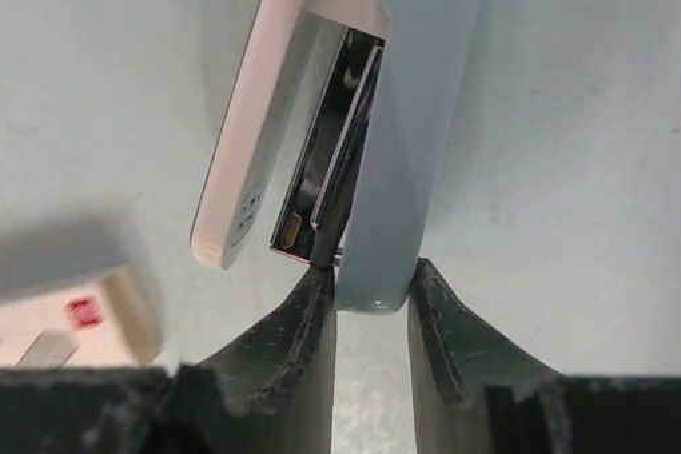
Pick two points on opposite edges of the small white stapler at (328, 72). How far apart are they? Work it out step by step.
Physical size ~ 4.5 cm
Opposite edges: (245, 52), (454, 104)
Size in pixels = sqrt((454 - 245)**2 + (104 - 52)**2) = 215 px
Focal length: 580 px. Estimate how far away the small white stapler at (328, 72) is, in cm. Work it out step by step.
Depth = focal length * physical size / size in pixels = 580 * 4.5 / 215 = 12.1 cm
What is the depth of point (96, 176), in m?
0.163
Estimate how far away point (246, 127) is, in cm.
12.1
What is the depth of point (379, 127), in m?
0.121
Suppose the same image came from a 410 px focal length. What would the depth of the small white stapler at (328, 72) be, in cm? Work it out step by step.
Depth = focal length * physical size / size in pixels = 410 * 4.5 / 215 = 8.6 cm
